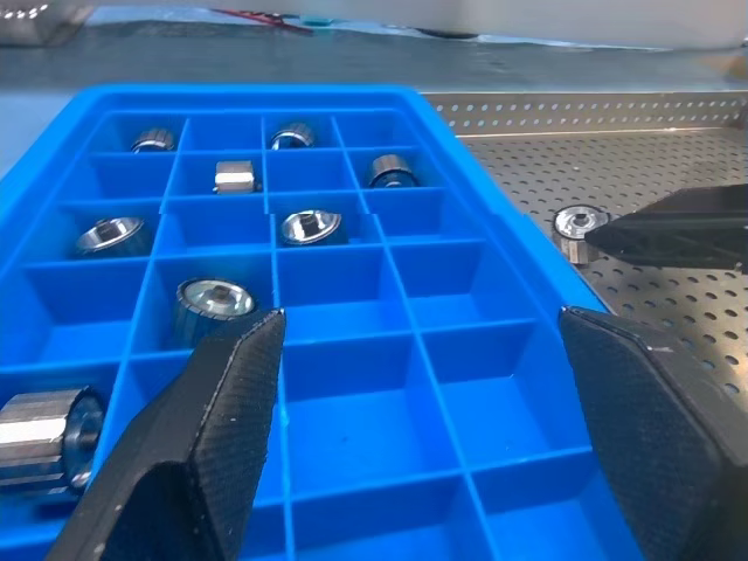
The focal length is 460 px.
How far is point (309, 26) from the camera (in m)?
0.708
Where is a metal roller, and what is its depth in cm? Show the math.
Location: (50, 429)
Edge pixels: (52, 392), (52, 493)
Size in the image = 493 - 392 = 101 px
Physical size: about 3.1 cm
Distance from the camera = focal length * physical size / size in the image = 460 * 3.1 / 101 = 14.1 cm
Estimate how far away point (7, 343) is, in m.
0.171
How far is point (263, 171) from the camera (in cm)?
26.8
